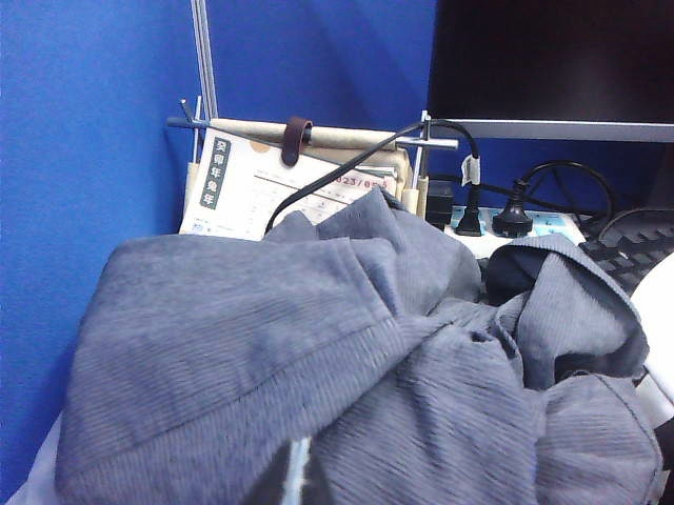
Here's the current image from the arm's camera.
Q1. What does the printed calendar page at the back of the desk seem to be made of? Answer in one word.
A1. Paper

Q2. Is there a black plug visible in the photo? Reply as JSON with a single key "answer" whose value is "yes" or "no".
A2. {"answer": "yes"}

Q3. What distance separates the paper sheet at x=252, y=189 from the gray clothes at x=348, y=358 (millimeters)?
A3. Around 277 mm.

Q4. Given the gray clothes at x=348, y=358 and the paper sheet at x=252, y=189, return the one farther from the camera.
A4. The paper sheet is the farther one.

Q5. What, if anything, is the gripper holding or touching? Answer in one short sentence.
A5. The gripper does not appear to be holding anything.

